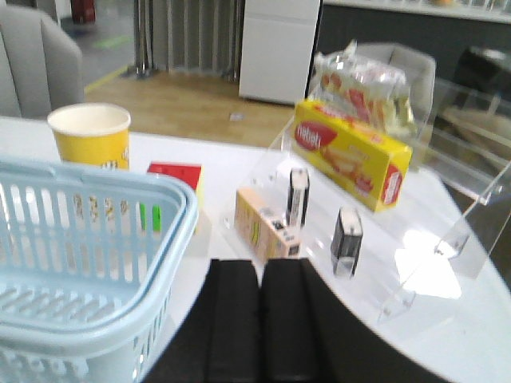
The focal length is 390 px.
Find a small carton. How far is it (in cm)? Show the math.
Location: (364, 159)
Endpoints: (333, 179), (363, 122)
Size in the image = sqrt((363 - 333)**2 + (179 - 122)**2) = 64 px
True size ~ 8.6 cm
Distance from the camera = focal length * true size / size in the image = 390 * 8.6 / 64 = 52.4 cm
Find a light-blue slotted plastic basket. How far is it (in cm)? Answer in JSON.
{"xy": [85, 277], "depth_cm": 52.3}
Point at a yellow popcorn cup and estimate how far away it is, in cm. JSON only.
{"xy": [94, 129], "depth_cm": 61.9}
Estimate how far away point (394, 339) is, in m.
0.52
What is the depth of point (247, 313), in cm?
9.0
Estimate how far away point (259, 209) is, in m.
0.59
